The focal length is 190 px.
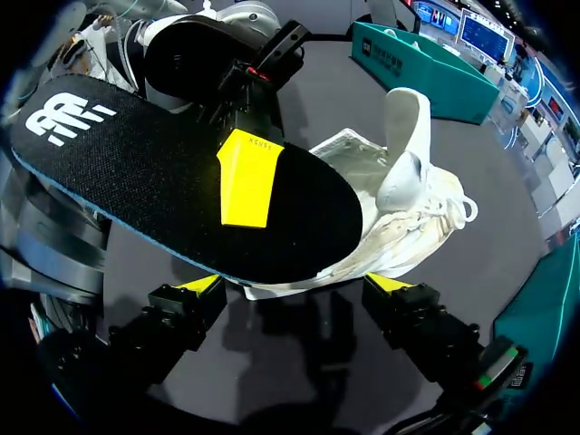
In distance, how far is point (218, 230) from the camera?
0.236 ft

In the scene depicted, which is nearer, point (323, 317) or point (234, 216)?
point (234, 216)

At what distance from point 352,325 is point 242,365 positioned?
4.91 inches

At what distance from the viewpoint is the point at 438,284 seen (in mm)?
170

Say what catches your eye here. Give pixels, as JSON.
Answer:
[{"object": "shoe", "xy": [398, 208]}]

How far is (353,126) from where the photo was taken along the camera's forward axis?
11.60 inches

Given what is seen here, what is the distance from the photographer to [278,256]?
87 mm

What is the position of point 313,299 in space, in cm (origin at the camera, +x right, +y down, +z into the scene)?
(2.0, 9.3, 18.1)

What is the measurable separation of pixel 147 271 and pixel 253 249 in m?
0.233

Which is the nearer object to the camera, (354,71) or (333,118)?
(333,118)

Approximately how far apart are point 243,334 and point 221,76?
233 millimetres

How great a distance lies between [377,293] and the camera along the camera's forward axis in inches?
3.75

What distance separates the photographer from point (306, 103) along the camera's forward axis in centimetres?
33.3

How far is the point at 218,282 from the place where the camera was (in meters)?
0.096

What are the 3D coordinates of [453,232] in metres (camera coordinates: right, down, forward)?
(0.220, 0.033, 0.196)

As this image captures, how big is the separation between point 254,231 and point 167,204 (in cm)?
3.9

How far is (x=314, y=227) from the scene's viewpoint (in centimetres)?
10.5

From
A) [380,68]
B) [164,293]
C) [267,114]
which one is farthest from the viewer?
[380,68]
